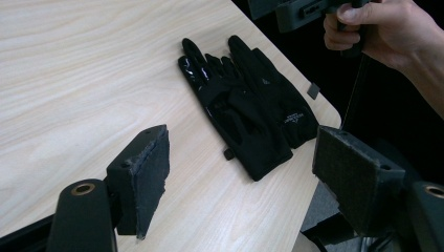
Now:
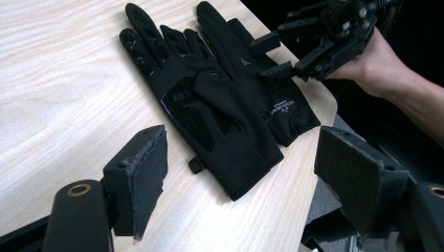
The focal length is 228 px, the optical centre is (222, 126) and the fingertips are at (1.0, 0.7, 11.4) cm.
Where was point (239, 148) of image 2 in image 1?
[260, 145]
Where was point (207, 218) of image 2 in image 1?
[236, 192]
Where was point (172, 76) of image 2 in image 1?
[213, 90]
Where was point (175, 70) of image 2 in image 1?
[215, 87]
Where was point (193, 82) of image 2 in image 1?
[227, 95]
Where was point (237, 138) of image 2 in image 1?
[258, 137]
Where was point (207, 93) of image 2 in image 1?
[237, 104]
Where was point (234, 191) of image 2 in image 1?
[255, 174]
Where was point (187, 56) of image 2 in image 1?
[224, 76]
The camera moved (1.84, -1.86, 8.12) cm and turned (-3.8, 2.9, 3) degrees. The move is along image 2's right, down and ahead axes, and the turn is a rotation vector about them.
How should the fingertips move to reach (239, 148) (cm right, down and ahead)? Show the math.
Same point in image 1: (260, 145)
Lens distortion: small
Corrected for the turn = (260, 145) rotated by (3.8, -2.9, -3) degrees = (249, 128)
Parallax in y = 128 - 148 = -20 px
Pixels from centre = 128 - 126 = 2 px
Depth = (focal length × move down - pixels from centre × move ahead) / parallax = (228 × (-1.86) - 2 × 8.12) / (-20) = (-424.08 - 16.24) / (-20) = -440.32 / (-20) = 22.0 cm
Right of the camera = (x - centre x) × depth / focal length = (239 - 222) × 22.0 / 228 = 1.6 cm
Down from the camera = (y - centre y) × depth / focal length = (148 - 126) × 22.0 / 228 = 2.1 cm
From the fingertips = (right, down, depth) - fingertips = (1.6, 2.1, 22.0) - (1.0, 0.7, 11.4) = (0.6, 1.4, 10.6) cm
Is that point where the fingertips would close? no
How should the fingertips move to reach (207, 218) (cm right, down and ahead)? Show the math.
Same point in image 1: (236, 192)
Lens distortion: small
Corrected for the turn = (236, 192) rotated by (3.8, -2.9, -3) degrees = (227, 175)
Parallax in y = 175 - 218 = -43 px
Pixels from centre = 175 - 126 = 49 px
Depth = (focal length × move down - pixels from centre × move ahead) / parallax = (228 × (-1.86) - 49 × 8.12) / (-43) = (-424.08 - 397.88) / (-43) = -821.96 / (-43) = 19.1 cm
Right of the camera = (x - centre x) × depth / focal length = (207 - 222) × 19.1 / 228 = -1.3 cm
Down from the camera = (y - centre y) × depth / focal length = (218 - 126) × 19.1 / 228 = 7.7 cm
From the fingertips = (right, down, depth) - fingertips = (-1.3, 7.7, 19.1) - (1.0, 0.7, 11.4) = (-2.3, 7.0, 7.7) cm
Is that point where the fingertips would close? no
